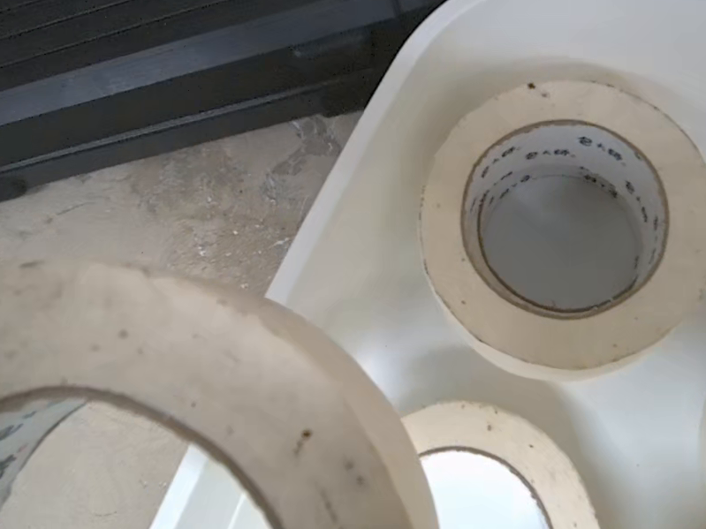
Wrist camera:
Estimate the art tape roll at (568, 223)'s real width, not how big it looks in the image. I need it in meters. 0.116 meters
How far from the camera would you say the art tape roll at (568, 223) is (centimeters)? 31.0 centimeters
